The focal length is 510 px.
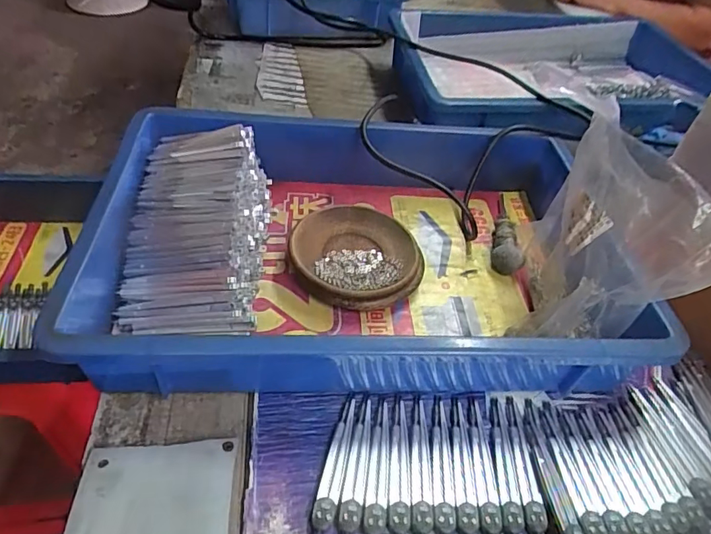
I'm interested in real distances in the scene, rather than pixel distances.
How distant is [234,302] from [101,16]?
2085 millimetres

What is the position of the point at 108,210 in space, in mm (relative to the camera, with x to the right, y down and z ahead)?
(-194, -44, 399)

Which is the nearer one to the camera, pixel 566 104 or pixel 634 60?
pixel 566 104

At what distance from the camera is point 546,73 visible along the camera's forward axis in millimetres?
816

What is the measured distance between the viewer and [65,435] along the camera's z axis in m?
0.619

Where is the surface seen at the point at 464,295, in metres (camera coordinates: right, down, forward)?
(0.099, 0.025, 0.460)

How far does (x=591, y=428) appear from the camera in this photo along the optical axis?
1.245ft

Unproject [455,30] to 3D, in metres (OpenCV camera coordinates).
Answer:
(0.149, -0.353, 0.760)

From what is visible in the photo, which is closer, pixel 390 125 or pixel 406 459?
pixel 406 459

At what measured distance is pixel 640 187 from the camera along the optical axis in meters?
0.378

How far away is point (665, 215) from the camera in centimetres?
35.5

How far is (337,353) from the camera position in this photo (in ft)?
1.063

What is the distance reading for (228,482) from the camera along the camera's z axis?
0.330m

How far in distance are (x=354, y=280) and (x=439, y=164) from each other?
22.4cm

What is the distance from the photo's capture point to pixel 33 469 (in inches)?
37.81

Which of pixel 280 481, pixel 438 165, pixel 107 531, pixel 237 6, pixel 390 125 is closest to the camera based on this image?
pixel 107 531

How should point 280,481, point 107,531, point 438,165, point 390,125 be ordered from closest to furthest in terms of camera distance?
point 107,531 < point 280,481 < point 390,125 < point 438,165

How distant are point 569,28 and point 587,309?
0.579m

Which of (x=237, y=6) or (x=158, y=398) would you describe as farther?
(x=237, y=6)

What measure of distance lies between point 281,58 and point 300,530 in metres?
0.647

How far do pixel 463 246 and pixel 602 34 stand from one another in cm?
52.3

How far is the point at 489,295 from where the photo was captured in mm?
466

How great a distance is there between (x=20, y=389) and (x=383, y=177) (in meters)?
0.459
